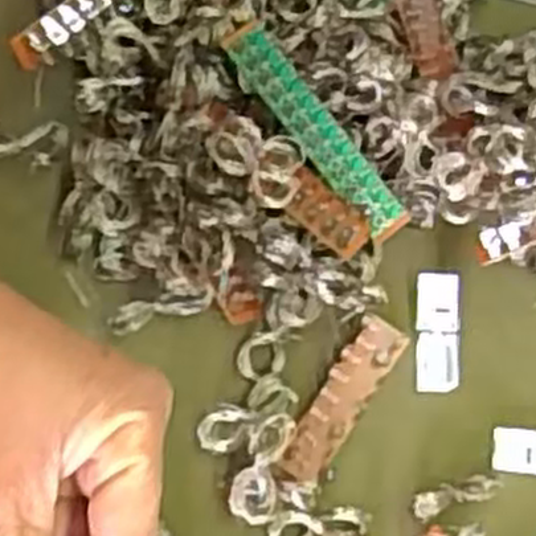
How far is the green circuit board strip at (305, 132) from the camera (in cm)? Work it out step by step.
Opposite edges: (233, 32), (393, 235)
Actual size ~ 12.8 cm
Apparent size = sqrt((393 - 233)**2 + (235 - 32)**2) = 258 px
Focal length ~ 1040 px
Distance from the camera = focal length * actual size / apparent size = 1040 * 12.8 / 258 = 51.6 cm
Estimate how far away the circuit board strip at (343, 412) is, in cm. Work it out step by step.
Opposite edges: (390, 325), (287, 481)
Actual size ~ 8.7 cm
Apparent size = sqrt((390 - 287)**2 + (481 - 325)**2) = 187 px
Distance from the camera = focal length * actual size / apparent size = 1040 * 8.7 / 187 = 48.4 cm
